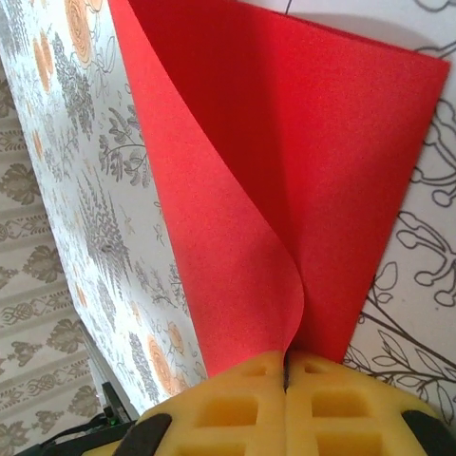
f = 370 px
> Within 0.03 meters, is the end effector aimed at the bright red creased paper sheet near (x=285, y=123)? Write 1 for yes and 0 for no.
0
